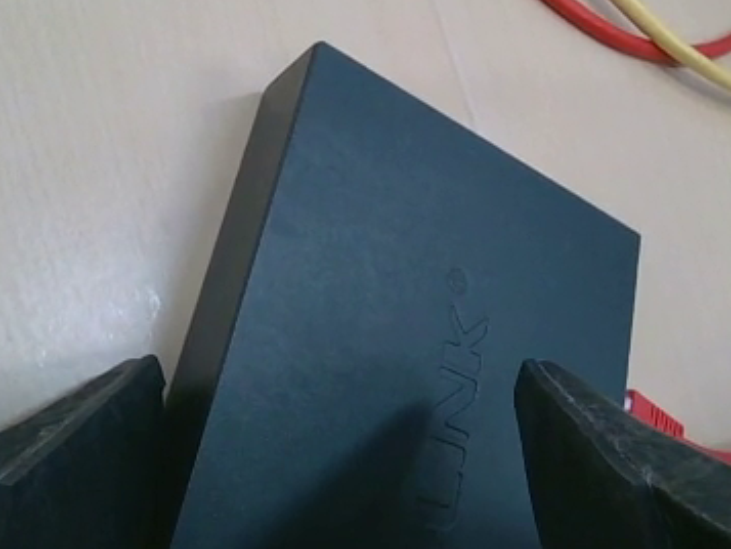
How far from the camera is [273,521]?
5.14 inches

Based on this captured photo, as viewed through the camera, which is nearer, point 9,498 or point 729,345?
point 9,498

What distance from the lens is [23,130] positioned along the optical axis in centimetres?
14.9

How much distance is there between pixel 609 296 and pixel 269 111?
89 millimetres

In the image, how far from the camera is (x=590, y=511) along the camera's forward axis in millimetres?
108

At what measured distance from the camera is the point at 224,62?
0.576 ft

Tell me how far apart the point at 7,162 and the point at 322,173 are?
57mm

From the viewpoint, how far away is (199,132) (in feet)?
0.553

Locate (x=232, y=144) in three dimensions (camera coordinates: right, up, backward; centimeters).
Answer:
(-2.8, 2.8, -17.2)

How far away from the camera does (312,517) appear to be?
134 mm

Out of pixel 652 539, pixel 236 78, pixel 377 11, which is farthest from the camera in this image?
pixel 377 11

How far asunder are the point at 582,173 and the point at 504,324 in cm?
8.4

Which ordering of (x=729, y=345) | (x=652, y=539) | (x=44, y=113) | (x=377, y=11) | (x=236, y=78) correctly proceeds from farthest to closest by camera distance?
(x=729, y=345) → (x=377, y=11) → (x=236, y=78) → (x=44, y=113) → (x=652, y=539)

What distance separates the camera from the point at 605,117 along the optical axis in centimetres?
24.5

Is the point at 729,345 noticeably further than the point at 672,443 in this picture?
Yes

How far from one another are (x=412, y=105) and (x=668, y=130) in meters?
0.131

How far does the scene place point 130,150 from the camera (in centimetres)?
15.9

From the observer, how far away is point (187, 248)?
16.1cm

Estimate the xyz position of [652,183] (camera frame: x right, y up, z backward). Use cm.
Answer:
(9.0, 2.9, -25.1)

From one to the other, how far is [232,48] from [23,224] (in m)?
0.061

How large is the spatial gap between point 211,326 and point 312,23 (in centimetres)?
8.4

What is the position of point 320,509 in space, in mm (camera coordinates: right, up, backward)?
(-8, -40, -136)

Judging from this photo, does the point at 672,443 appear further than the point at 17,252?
No
